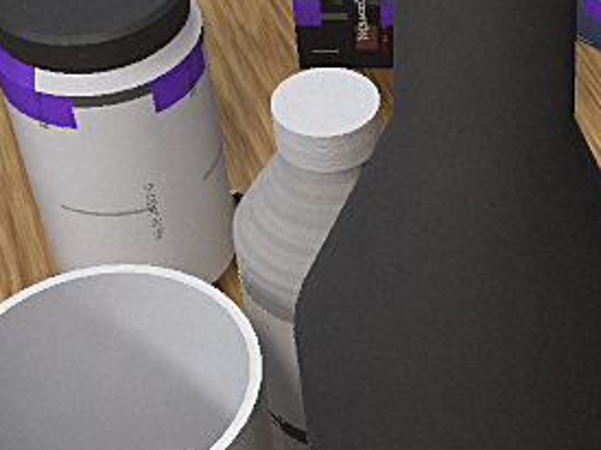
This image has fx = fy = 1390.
The segment joining the spot at (315,446) and the mug at (95,429) has a length of 17.7 centimeters.
The distance from the camera to the spot at (315,446) is 28.9 centimeters.
The camera sees the mug at (95,429) at a depth of 45.1 centimeters.
